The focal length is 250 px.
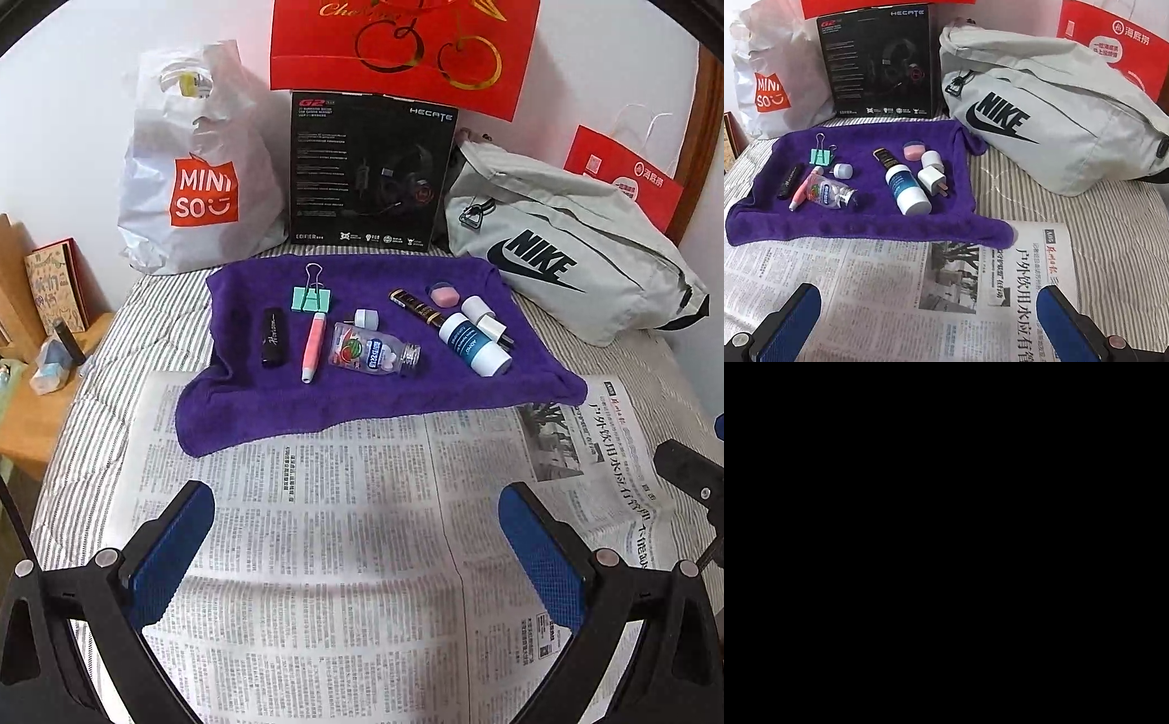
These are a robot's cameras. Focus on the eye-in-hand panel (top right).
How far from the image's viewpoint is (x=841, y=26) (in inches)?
14.50

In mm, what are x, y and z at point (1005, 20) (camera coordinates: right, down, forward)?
(122, -323, 425)

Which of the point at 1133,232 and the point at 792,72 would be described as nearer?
the point at 1133,232

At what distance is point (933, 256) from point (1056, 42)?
33.8 cm

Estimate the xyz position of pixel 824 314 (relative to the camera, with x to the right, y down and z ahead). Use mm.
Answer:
(-131, 140, 219)

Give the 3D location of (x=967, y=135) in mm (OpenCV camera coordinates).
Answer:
(34, -73, 404)

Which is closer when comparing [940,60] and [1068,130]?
[1068,130]

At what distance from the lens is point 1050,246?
27.9 cm

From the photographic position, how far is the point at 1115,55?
0.341 metres

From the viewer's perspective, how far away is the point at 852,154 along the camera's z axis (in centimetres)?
40.8

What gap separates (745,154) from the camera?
1.444ft

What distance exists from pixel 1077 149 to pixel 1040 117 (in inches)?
2.55

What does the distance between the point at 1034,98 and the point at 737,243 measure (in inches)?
18.89

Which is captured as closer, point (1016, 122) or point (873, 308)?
point (873, 308)

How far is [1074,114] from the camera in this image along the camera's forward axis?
286mm

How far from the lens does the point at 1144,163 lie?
0.890 ft

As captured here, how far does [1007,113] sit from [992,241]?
18.9 centimetres

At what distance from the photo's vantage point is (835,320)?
0.216 metres

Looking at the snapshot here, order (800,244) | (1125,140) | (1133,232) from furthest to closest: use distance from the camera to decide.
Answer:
(1133,232) → (800,244) → (1125,140)

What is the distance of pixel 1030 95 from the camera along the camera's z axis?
333 millimetres

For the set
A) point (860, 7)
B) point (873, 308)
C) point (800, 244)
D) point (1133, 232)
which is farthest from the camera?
point (860, 7)

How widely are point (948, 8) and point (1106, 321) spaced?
0.560m

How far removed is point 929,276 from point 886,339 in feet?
0.276
